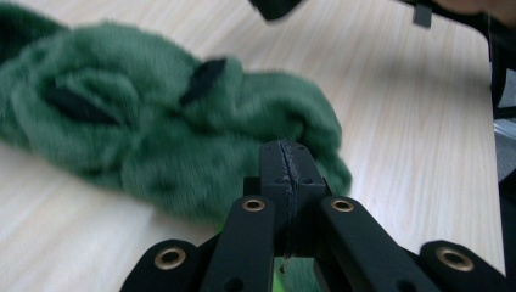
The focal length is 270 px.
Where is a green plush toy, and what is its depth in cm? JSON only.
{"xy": [152, 121], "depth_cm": 15.1}
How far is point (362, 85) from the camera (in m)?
0.255
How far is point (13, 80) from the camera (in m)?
0.139
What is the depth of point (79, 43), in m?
0.147
